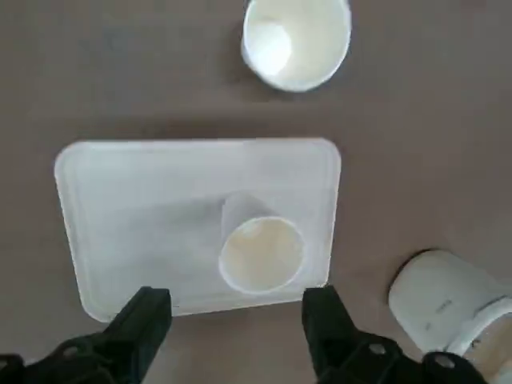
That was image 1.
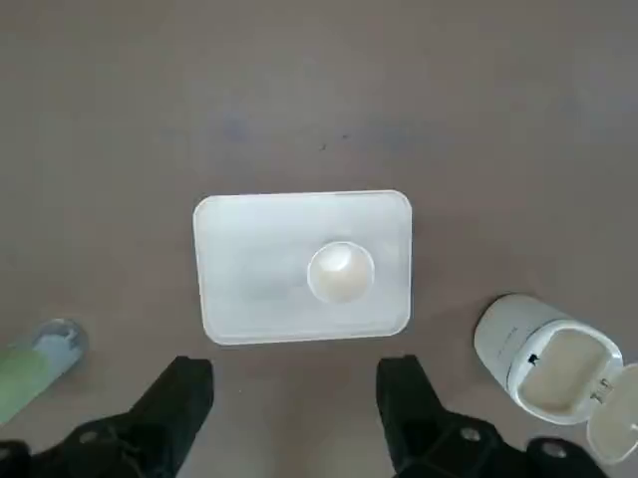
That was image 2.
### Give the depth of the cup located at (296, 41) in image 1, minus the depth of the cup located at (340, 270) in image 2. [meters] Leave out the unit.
-0.258

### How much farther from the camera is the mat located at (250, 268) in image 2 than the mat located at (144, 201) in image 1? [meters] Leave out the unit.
0.217

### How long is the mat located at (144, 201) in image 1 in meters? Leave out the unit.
0.307

